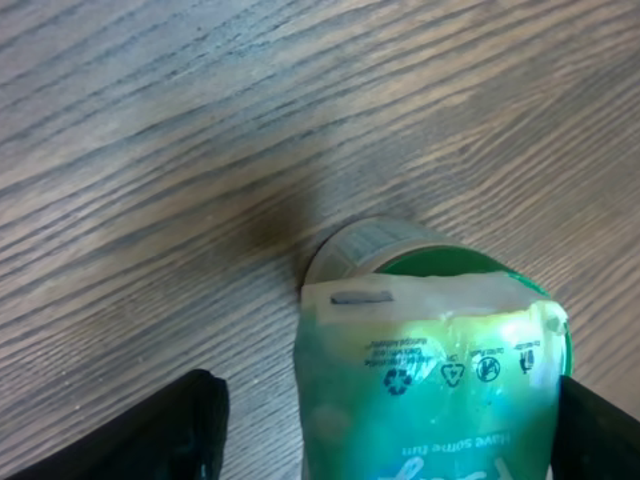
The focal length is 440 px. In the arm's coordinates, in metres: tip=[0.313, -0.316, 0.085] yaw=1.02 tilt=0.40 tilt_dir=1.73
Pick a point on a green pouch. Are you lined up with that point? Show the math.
Green pouch: at (435, 387)
Spot straight below the gripper: (376, 394)
Gap right in the image ≈ 0.004 m
Gap up in the image ≈ 0.013 m
Image right, in the arm's axes = (cos(yaw), sin(yaw)) = (cos(1.02), sin(1.02)) = (0.523, 0.852)
Image up, in the arm's axes = (-sin(yaw), cos(yaw)) = (-0.852, 0.523)
Move = gap right × image right + gap up × image up = 0.004 × (0.523, 0.852) + 0.013 × (-0.852, 0.523) = (-0.009, 0.010) m
Goal = tip + move = (0.313, -0.316) + (-0.009, 0.010) = (0.304, -0.306) m
Length of the move = √((-0.009)² + 0.010²) = 0.013 m
Lined up (within 0.02 m)? 0.013 < 0.02, so yes
